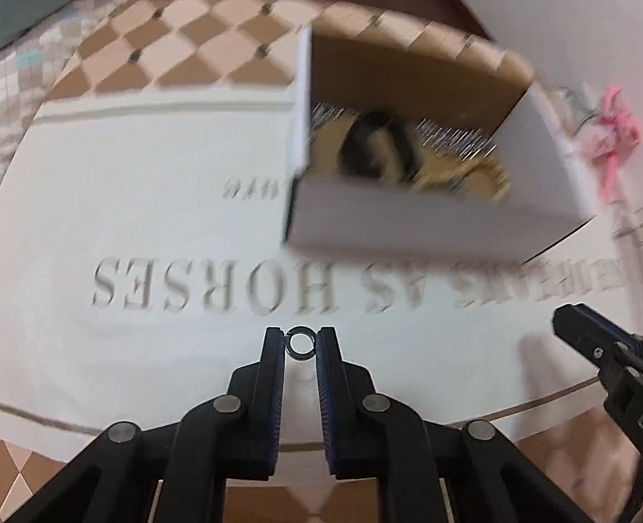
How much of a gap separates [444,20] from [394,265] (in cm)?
156.2

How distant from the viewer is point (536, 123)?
8.04 inches

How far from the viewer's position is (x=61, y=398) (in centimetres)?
14.3

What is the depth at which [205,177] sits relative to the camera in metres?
0.21

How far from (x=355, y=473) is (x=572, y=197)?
206mm

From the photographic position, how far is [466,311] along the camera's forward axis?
20.6 centimetres

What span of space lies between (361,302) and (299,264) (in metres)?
0.04

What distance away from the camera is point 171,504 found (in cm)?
4.3

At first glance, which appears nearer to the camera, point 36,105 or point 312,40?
point 312,40

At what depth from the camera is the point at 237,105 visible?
0.23 m

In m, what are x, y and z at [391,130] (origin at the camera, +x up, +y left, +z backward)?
(0.095, -0.053, -0.234)

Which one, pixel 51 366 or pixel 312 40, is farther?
pixel 312 40

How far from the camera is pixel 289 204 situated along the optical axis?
6.26 inches

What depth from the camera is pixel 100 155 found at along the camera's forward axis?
7.90 inches

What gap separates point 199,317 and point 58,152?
0.578 ft

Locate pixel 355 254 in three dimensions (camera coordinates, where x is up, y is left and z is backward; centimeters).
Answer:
(0.4, -2.1, -20.6)

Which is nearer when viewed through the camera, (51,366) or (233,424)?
(233,424)

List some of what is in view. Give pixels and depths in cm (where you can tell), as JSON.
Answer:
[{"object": "small black ring", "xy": [300, 344]}, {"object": "black bracelet", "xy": [373, 142]}, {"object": "open cardboard box", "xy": [434, 225], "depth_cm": 17.2}]
